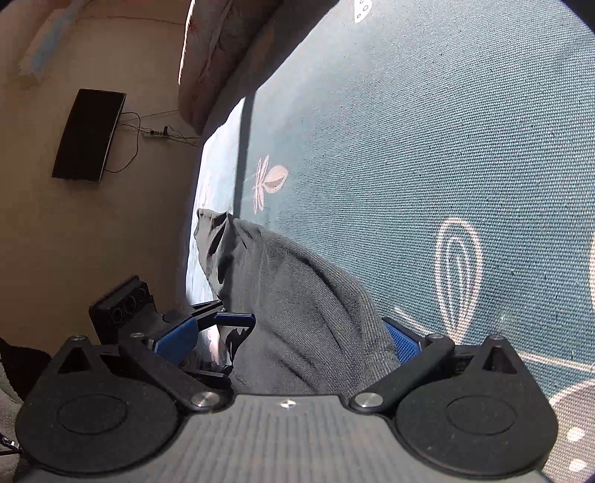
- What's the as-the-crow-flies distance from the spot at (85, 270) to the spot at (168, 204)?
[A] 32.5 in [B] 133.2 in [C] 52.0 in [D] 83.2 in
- A
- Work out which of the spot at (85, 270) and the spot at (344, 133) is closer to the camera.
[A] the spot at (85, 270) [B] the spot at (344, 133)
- B
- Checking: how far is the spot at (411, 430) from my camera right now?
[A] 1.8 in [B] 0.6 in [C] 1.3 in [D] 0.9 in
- A
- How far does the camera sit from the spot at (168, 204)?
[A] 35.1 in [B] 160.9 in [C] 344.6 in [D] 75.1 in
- D
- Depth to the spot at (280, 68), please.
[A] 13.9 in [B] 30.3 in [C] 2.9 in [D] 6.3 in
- A
